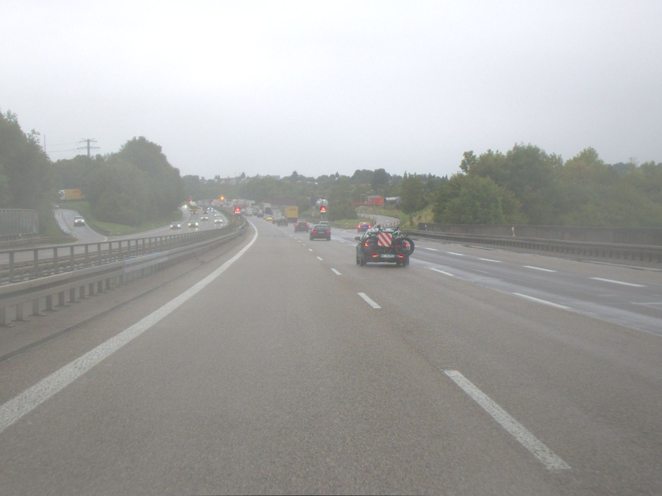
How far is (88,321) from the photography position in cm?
2263

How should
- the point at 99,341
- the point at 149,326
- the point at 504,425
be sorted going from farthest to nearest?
the point at 149,326 > the point at 99,341 > the point at 504,425

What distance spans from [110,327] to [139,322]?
4.08 feet

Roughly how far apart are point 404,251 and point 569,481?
42.3m

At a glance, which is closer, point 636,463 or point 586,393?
point 636,463

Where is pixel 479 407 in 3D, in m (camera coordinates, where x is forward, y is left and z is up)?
(12.24, -1.28, -1.37)

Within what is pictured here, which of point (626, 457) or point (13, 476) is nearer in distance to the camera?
point (13, 476)

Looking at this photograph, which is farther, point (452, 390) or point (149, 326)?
point (149, 326)

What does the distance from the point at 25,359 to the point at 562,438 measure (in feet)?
24.8

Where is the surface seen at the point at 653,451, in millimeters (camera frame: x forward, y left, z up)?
(10124, -2286, -1437)

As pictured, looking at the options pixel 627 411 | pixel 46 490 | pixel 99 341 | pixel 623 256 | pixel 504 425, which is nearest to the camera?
pixel 46 490

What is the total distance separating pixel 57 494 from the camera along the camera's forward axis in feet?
26.9

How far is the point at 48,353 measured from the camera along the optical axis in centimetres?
1746

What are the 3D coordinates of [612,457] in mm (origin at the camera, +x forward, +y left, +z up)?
(9761, -1931, -1426)

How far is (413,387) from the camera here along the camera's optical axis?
14.0m

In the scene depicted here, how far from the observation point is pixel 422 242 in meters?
51.0

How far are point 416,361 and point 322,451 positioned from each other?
698 cm

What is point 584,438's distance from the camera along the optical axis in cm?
1079

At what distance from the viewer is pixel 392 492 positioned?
27.5ft

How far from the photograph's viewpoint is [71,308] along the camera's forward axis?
83.1ft

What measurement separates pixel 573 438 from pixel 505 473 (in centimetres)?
173

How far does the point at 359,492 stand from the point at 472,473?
1.01 metres

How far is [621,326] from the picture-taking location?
22.9m
